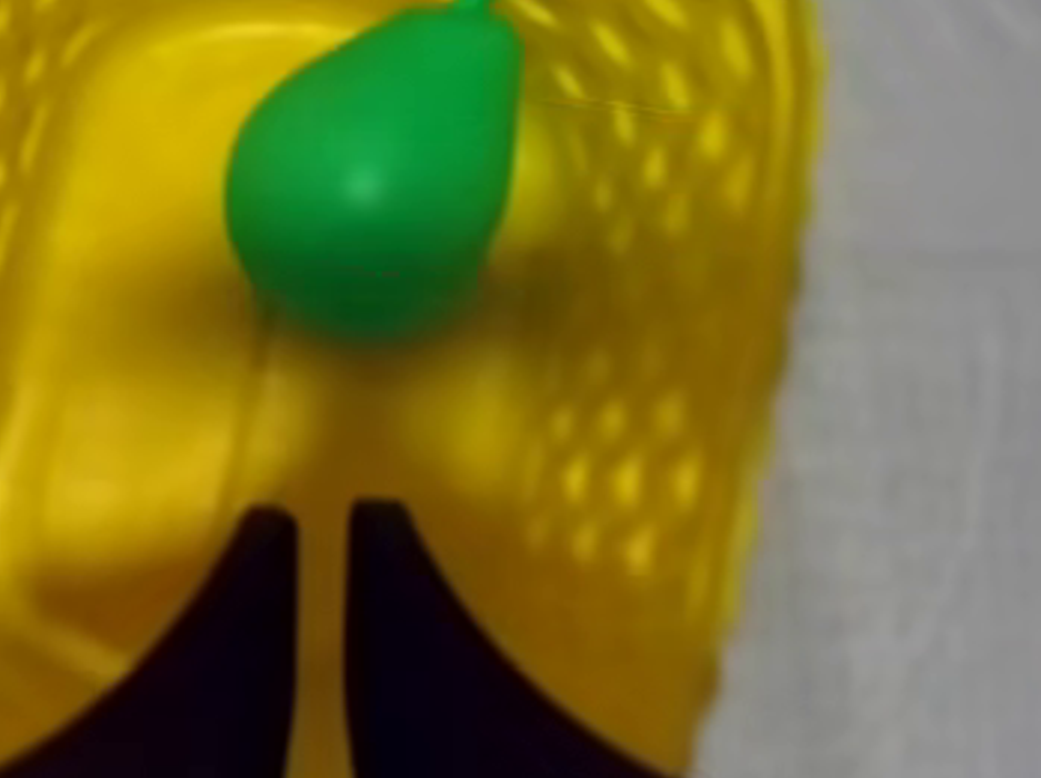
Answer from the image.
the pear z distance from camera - 23.8 cm
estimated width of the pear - 7.1 cm
